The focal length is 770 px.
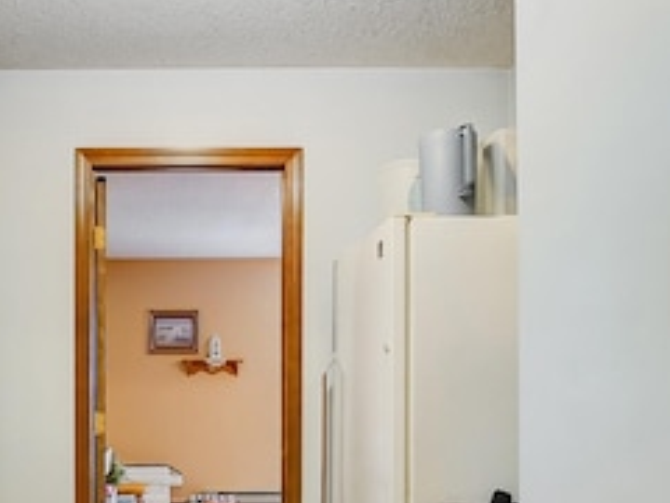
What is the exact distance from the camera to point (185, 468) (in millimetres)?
7453

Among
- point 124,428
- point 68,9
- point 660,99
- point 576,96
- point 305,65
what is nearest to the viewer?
point 660,99

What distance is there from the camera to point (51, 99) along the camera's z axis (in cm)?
316

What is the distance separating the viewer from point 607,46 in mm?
1052

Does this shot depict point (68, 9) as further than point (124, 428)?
No

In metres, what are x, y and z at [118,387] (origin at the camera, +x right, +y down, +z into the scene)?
(-2.20, 1.37, 7.45)

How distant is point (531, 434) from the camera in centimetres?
117

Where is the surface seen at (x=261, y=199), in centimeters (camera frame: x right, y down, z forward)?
(-56, -34, 560)

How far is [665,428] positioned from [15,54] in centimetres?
284

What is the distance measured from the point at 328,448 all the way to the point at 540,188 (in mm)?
2026

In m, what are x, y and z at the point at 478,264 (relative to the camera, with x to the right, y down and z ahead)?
(0.38, 0.05, 2.32)

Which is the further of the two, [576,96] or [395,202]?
[395,202]

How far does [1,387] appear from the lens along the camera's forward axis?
2911mm

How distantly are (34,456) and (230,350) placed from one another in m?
4.95

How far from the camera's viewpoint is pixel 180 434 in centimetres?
752

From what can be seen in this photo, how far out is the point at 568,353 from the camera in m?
1.08

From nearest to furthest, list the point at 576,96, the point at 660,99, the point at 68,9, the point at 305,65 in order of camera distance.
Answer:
1. the point at 660,99
2. the point at 576,96
3. the point at 68,9
4. the point at 305,65

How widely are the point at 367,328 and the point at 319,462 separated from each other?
0.79m

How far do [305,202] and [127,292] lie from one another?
15.9 feet

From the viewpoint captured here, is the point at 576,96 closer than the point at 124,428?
Yes

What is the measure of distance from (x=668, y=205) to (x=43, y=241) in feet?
8.69

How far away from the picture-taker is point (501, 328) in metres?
2.31

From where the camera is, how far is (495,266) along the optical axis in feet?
7.67
